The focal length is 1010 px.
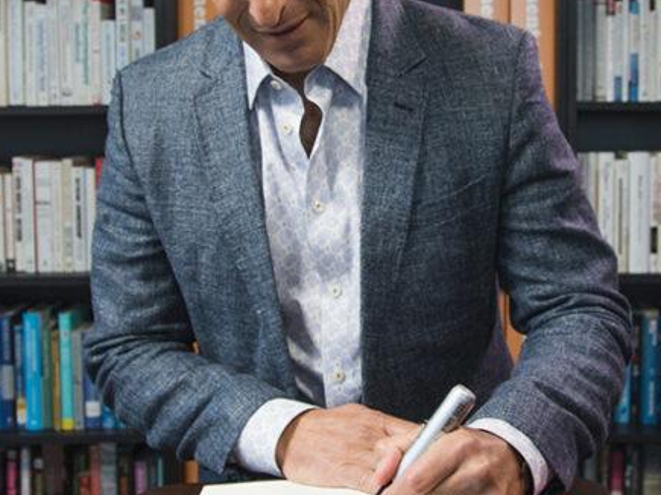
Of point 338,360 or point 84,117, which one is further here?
point 84,117

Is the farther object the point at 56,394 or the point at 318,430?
the point at 56,394

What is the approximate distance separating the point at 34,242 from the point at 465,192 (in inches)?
58.8

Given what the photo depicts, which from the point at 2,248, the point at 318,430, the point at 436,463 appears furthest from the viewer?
the point at 2,248

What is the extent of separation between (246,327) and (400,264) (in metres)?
0.19

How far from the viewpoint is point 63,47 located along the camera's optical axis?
2.34m

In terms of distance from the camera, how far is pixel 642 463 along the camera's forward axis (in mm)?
2456

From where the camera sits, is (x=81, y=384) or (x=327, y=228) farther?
(x=81, y=384)

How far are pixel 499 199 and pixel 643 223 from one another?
4.21ft

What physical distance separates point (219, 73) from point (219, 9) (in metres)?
0.10

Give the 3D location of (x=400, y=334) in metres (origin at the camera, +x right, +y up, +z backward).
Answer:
(0.08, -0.10, -1.15)

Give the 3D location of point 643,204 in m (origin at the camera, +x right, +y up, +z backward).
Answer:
(0.72, 0.10, -2.34)

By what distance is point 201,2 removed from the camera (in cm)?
228

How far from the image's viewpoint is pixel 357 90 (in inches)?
46.2

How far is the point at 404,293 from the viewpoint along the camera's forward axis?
1.14 m

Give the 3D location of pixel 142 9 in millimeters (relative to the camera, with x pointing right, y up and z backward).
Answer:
(-438, 552, -2336)

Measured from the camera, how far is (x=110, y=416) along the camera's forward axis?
242 centimetres

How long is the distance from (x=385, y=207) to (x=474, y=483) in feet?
1.19

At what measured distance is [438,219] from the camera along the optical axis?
1142 millimetres

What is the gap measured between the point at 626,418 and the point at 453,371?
1349mm

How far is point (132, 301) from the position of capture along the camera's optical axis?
1.21 meters

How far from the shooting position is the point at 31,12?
91.5 inches

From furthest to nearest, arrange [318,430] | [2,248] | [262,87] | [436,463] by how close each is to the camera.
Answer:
[2,248] > [262,87] > [318,430] > [436,463]
